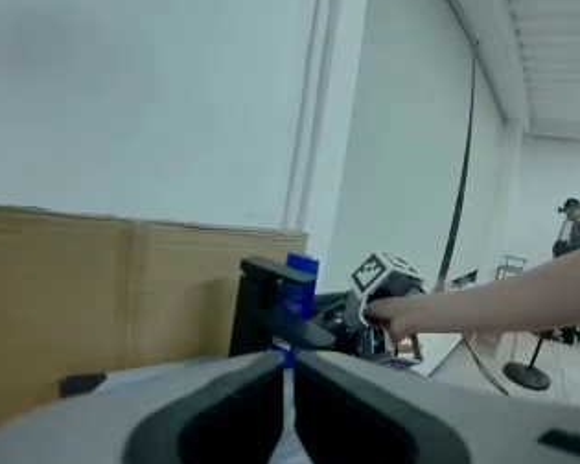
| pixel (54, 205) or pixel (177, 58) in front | Pixel (54, 205) |
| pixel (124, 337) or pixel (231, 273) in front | Pixel (124, 337) |
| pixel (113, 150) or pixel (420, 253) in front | Pixel (113, 150) |
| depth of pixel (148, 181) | 35.1 centimeters |
